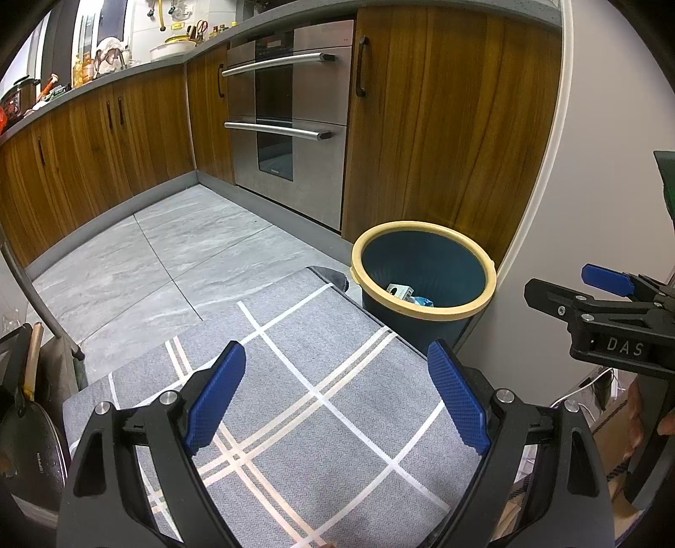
Give the depth of the spot at x=250, y=206 relative to the camera. Roughly is fine.
104 cm

Which is farther out, the spot at x=224, y=157 or the spot at x=419, y=396?
the spot at x=224, y=157

Report the depth value at the spot at x=449, y=211. Roughly is fine.
49 cm

I want to know how far the spot at x=444, y=210 is from the camera. Roughly is fine.
50 cm

Depth comparison between the spot at x=477, y=417 and the spot at x=544, y=271: which is farther?
the spot at x=544, y=271

